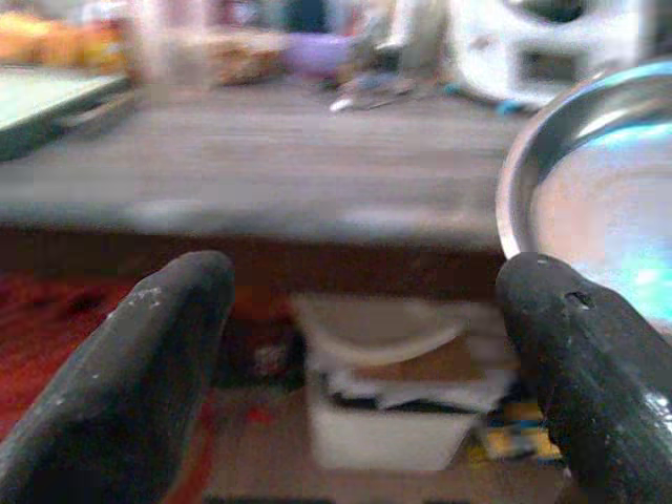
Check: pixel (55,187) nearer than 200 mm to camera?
nope
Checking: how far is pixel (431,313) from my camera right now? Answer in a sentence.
That's 795 mm.
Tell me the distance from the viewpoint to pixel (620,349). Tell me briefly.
Looks like 63 mm.
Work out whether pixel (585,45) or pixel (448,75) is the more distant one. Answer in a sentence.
Pixel (448,75) is the more distant one.
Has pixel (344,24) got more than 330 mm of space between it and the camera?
yep
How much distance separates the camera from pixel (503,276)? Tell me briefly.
Roughly 98 mm from the viewpoint.
